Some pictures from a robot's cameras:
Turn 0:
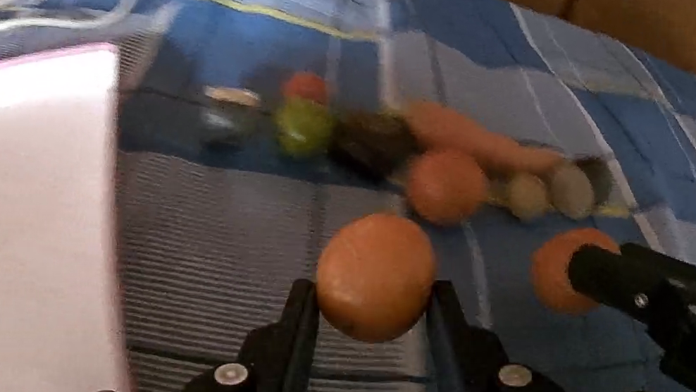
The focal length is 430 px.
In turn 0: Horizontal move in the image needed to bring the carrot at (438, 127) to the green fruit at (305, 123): left.
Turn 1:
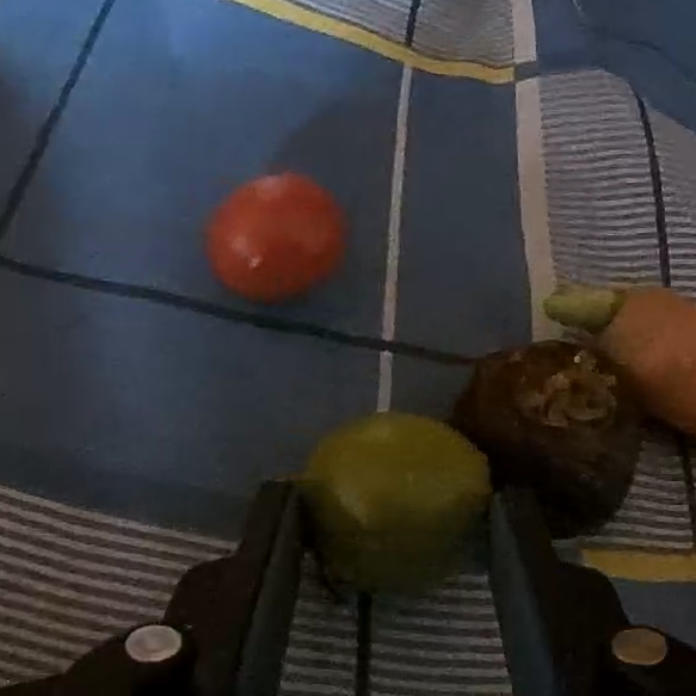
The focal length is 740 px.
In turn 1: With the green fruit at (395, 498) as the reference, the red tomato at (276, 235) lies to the left in the picture.
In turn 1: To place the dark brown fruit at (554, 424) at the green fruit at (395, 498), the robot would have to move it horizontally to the left in the image.
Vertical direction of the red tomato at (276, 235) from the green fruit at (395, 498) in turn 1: up
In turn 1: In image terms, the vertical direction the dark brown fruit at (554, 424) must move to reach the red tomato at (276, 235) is up.
